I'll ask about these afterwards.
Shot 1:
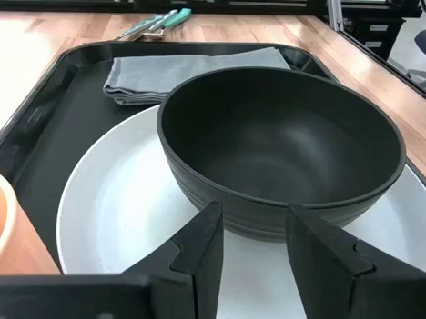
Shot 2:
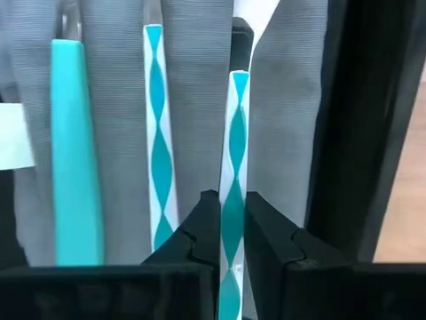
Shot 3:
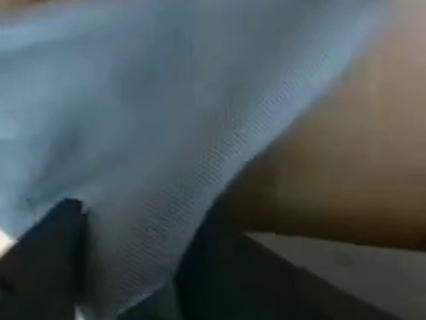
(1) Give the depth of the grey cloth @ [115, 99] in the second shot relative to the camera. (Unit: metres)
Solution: 0.111 m
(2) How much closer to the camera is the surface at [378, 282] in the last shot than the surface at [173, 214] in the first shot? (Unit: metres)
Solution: 0.095 m
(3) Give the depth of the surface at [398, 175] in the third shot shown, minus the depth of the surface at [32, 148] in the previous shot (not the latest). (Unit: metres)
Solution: 0.025 m
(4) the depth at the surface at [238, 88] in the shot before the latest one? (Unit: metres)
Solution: 0.110 m
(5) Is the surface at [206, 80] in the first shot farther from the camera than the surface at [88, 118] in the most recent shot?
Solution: Yes
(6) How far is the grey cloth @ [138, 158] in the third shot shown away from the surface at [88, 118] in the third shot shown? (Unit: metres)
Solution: 0.019 m
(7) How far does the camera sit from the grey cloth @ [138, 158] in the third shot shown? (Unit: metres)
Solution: 0.107 m
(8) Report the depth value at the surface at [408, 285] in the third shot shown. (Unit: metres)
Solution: 0.129 m
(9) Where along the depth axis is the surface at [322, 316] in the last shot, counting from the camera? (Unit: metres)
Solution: 0.068 m
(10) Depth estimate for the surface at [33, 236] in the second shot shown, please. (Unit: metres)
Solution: 0.124 m
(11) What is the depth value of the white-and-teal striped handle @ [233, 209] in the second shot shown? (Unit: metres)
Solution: 0.109 m
